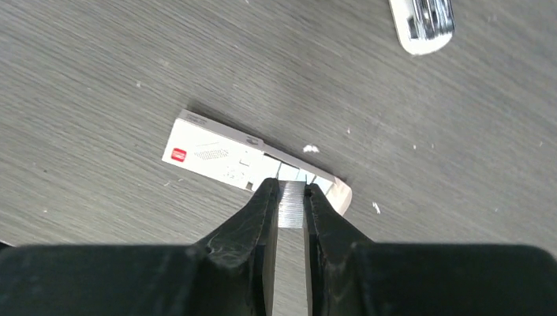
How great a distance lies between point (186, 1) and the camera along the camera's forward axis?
0.195 meters

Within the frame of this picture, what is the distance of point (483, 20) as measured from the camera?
18.5 centimetres

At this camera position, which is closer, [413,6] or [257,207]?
[257,207]

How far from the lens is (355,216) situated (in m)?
0.244

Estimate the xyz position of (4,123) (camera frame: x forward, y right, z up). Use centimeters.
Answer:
(23.7, -18.4, 2.3)

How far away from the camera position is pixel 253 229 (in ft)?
0.295

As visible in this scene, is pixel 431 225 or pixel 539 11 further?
pixel 431 225

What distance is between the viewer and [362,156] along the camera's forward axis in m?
0.225

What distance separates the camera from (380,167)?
0.744 feet

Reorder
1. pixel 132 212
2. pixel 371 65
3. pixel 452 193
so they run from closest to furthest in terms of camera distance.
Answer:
pixel 371 65 < pixel 452 193 < pixel 132 212

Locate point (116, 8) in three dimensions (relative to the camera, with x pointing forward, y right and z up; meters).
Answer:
(0.200, -0.094, 0.087)

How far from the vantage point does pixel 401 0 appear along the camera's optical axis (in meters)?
0.175

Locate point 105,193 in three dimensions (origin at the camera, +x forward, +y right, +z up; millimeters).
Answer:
(253, -125, -25)

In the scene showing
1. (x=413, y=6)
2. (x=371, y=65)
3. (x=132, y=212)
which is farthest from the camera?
(x=132, y=212)

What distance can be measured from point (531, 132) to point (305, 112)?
0.146 meters

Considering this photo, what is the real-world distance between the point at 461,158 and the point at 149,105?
207mm

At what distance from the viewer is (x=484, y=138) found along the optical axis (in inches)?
8.36

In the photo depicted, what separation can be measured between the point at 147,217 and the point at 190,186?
0.146ft

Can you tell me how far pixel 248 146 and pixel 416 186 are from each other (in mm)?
118

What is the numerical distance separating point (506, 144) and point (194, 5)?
213mm

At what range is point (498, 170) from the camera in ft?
0.722

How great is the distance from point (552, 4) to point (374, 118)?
4.55 inches

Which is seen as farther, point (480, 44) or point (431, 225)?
point (431, 225)
